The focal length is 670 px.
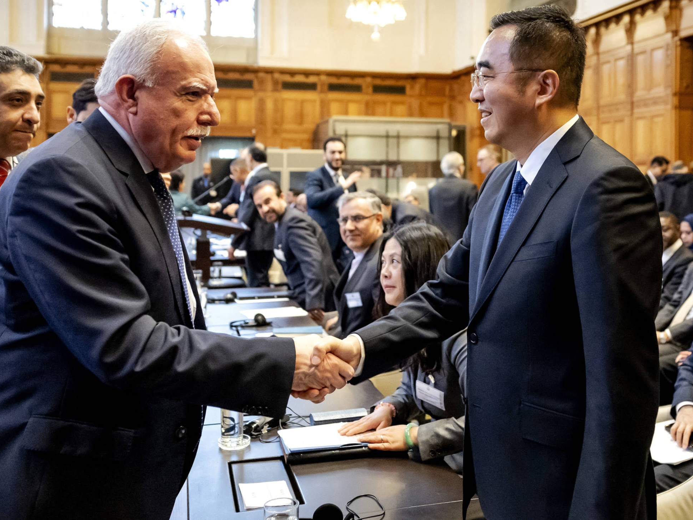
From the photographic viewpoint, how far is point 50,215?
1173mm

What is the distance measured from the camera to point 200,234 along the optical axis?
256 inches

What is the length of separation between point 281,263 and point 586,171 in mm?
4426

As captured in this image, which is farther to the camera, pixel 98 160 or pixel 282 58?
pixel 282 58

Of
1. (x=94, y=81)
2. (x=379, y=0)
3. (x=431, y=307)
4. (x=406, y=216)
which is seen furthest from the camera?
(x=379, y=0)

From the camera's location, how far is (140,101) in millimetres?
1375

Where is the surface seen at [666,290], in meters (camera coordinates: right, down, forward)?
(2.44, 0.23, 5.11)

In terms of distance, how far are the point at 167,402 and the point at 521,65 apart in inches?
40.2

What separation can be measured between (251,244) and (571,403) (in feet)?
17.3

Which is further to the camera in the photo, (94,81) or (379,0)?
(379,0)

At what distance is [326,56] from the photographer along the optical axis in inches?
528

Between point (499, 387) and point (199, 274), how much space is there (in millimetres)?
4244

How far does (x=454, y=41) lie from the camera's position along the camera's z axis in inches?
536

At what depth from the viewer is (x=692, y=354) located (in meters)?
3.12

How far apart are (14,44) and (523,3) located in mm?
9157

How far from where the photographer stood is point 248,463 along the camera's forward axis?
1.98 m

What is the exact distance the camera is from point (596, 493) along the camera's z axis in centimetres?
122

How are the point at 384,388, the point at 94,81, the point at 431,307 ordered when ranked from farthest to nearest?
the point at 384,388
the point at 94,81
the point at 431,307

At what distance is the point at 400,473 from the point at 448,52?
42.3 ft

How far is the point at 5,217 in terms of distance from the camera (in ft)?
4.06

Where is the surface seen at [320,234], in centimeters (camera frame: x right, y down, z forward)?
(-21, -21, 550)

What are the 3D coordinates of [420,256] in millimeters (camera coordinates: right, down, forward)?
(291, -15, 2633)

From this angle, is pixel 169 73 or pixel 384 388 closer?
pixel 169 73
